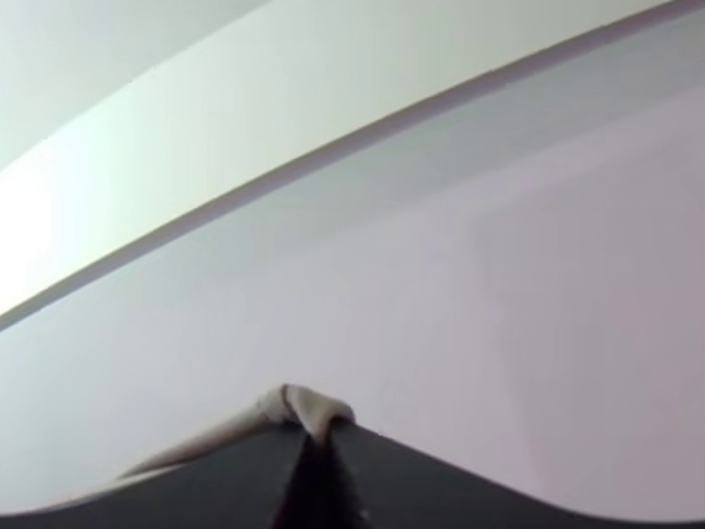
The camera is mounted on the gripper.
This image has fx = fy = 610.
From this vantage point, how far off is the point at column 631, row 122?
[a] 49.7 centimetres
[b] 73.5 centimetres
[c] 160.8 centimetres
[d] 108.7 centimetres
-> [b]
Which is nearer in depth, the point at column 67, row 397 or the point at column 446, row 258?
[a] the point at column 446, row 258
[b] the point at column 67, row 397
-> [a]
Camera distance of the point at column 452, row 316?
[a] 74.2 centimetres
[b] 127.9 centimetres
[c] 43.1 centimetres
[d] 25.0 centimetres
-> [a]
Out of the point at column 543, row 101 and the point at column 182, row 30, which is closer in?
[a] the point at column 182, row 30
[b] the point at column 543, row 101
-> [b]
How much distance separates the camera from the point at column 87, row 438?
[a] 20.8 centimetres
[b] 88.8 centimetres
[c] 43.0 centimetres
[d] 10.1 centimetres
-> [b]
Estimate, in the real 3D scene, the distance from the point at column 87, row 438 to the point at column 631, row 122.
[a] 28.0 centimetres
[b] 94.4 centimetres
[c] 51.4 centimetres
-> [b]
Next, the distance between the point at column 182, row 30 and the point at column 67, row 397.
[a] 36.3 centimetres
[b] 70.7 centimetres
-> [b]
